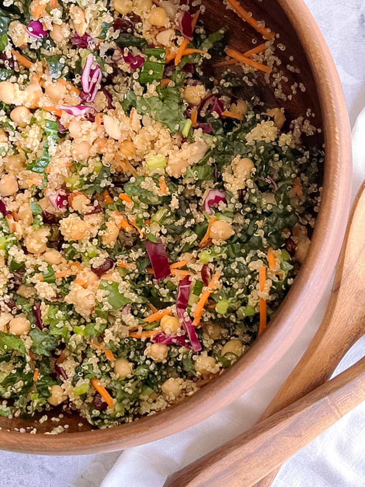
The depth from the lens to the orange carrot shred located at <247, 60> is 42 centimeters.
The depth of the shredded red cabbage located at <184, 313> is 41 centimeters.
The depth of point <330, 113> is 36 centimeters.
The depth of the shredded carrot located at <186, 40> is 43 centimeters.
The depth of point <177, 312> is 42 centimeters.
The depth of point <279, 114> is 42 centimeters.
